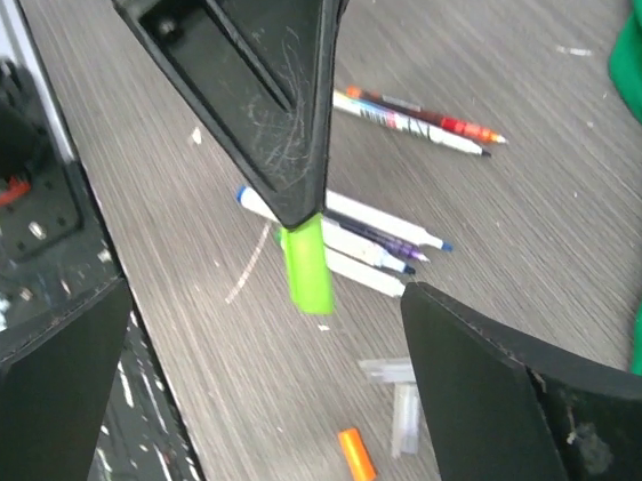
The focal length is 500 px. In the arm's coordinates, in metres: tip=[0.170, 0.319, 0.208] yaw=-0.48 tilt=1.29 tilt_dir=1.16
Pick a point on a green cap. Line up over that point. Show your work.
Green cap: pixel (303, 241)
Spot straight below the gripper: (336, 373)
Offset right in the image ≈ 0.012 m (measured parallel to the ground, though from here the point appears left of the landing spot)
Offset up in the image ≈ 0.018 m
Image right, in the arm's axes = (cos(yaw), sin(yaw)) = (cos(-0.48), sin(-0.48)) = (0.887, -0.462)
Image up, in the arm's axes = (-sin(yaw), cos(yaw)) = (0.462, 0.887)
Move = offset right · image right + offset up · image up = 0.012 · (0.887, -0.462) + 0.018 · (0.462, 0.887) = (0.019, 0.010) m
Target = tip + move = (0.170, 0.319) + (0.019, 0.010) = (0.189, 0.329) m
Distance to move = √(0.019² + 0.010²) = 0.021 m
Lined up to begin with (within 0.02 m)? 0.021 ≥ 0.02, so no
